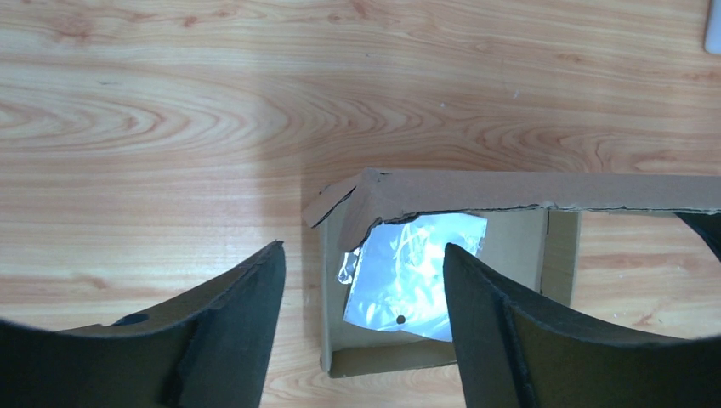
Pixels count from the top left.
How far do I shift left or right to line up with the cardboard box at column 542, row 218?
15.5 centimetres to the right
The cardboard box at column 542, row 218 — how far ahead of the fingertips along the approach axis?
11.5 centimetres
